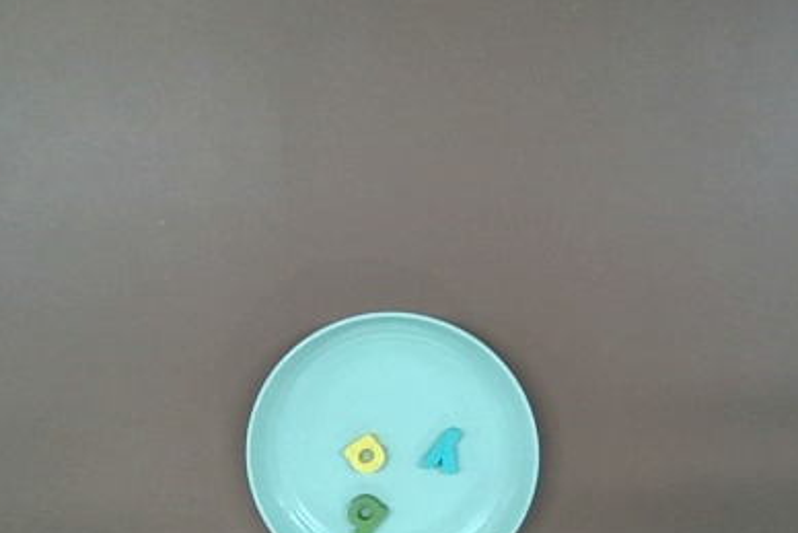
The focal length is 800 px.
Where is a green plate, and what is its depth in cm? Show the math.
Pixel: (402, 377)
Edge pixels: (247, 454), (537, 454)
Apparent size = 537 - 247 = 290 px
Real size ≈ 19.7 cm
Depth = focal length × real size / apparent size = 800 × 19.7 / 290 = 54.3 cm
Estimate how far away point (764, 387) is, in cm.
54.3
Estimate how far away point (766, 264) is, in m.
0.531
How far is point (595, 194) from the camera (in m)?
0.530
